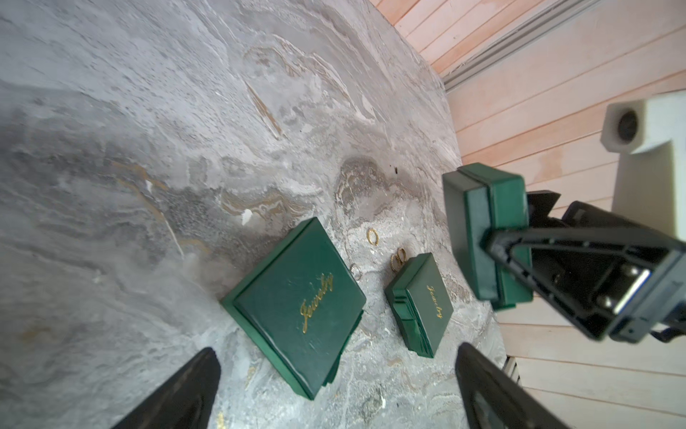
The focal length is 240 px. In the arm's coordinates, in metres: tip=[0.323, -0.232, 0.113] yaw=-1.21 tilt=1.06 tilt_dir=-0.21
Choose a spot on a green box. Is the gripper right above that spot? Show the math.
Green box: pixel (296, 304)
Where the gripper would land: (253, 342)
Error right in the picture ≈ 0.024 m
Error up in the picture ≈ 0.020 m
Picture right, in the arm's axes = (cos(yaw), sin(yaw)) = (cos(-1.21), sin(-1.21)) = (0.353, -0.936)
Picture up, in the arm's axes = (-sin(yaw), cos(yaw)) = (0.936, 0.353)
Move = error right · picture right + error up · picture up = 0.024 · (0.353, -0.936) + 0.020 · (0.936, 0.353) = (0.027, -0.015) m
New position = tip + move = (0.323, -0.232) + (0.027, -0.015) = (0.350, -0.247) m
Distance to move = √(0.027² + (-0.015)²) = 0.031 m
Lined up (within 0.02 m)? 0.031 ≥ 0.02, so no
